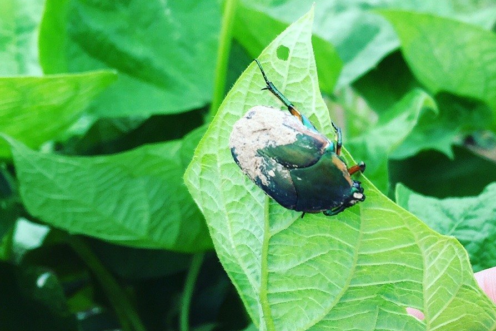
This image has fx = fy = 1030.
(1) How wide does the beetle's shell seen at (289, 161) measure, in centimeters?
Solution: I'd put it at 1.2 cm.
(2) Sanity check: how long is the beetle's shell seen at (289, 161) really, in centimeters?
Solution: Around 2.1 cm long.
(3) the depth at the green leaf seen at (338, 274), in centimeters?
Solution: It's about 16.0 cm away.
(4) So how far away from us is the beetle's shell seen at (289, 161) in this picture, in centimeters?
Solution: Somewhere near 16.9 cm.
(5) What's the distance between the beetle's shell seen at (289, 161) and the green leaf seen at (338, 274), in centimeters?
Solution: Best guess: 2.1 cm.
